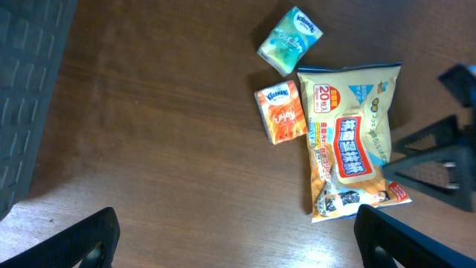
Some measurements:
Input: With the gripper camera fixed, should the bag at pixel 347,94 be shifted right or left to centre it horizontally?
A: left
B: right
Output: A: left
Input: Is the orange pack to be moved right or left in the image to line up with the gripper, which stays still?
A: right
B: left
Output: B: left
